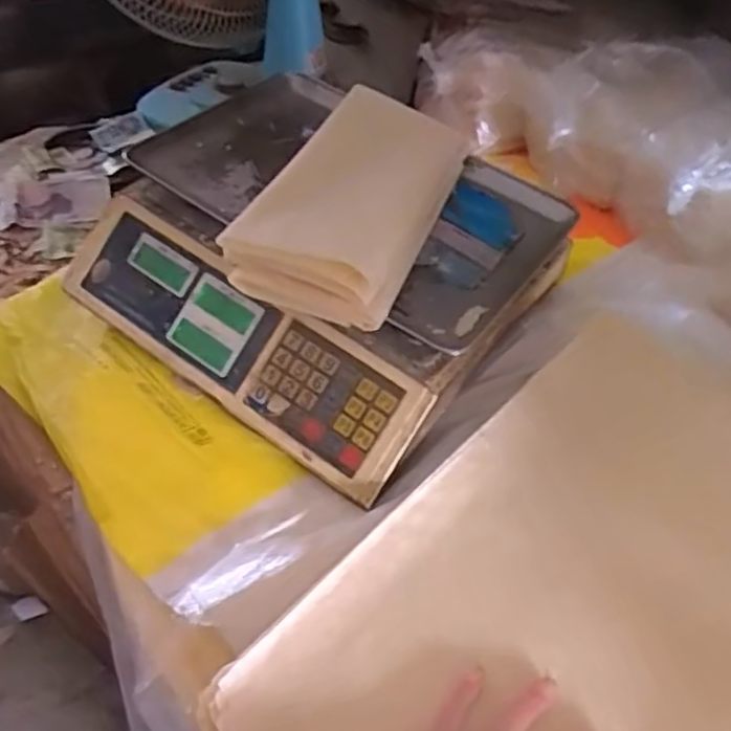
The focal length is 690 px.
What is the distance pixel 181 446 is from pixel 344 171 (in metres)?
0.243

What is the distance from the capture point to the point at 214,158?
615 millimetres

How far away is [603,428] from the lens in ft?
1.813

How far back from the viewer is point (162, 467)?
510 millimetres

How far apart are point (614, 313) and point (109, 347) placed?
1.463 ft

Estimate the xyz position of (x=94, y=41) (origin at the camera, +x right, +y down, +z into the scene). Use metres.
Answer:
(-0.534, -0.639, 1.367)

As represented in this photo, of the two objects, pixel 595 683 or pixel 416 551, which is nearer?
pixel 595 683

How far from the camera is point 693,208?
69.2 cm

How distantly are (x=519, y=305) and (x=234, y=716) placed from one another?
1.208 ft

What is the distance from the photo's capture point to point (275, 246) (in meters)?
0.464

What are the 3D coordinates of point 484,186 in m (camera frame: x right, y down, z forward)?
(0.109, -0.164, 0.638)

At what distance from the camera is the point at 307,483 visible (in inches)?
20.34

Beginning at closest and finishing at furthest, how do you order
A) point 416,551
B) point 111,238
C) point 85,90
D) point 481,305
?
point 416,551 → point 481,305 → point 111,238 → point 85,90

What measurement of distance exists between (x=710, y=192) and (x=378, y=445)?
43.9 centimetres

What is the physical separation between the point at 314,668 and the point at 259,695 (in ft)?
0.120

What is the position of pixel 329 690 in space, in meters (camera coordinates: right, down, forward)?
(-0.022, 0.195, 0.416)

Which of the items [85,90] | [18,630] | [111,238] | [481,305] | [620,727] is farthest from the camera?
[85,90]

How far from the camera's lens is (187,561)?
1.479 feet

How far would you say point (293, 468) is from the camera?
0.527 meters

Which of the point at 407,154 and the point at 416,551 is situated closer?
the point at 416,551

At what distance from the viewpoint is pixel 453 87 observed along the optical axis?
827mm

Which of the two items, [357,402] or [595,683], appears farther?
[357,402]

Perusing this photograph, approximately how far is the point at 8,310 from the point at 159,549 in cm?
32.6
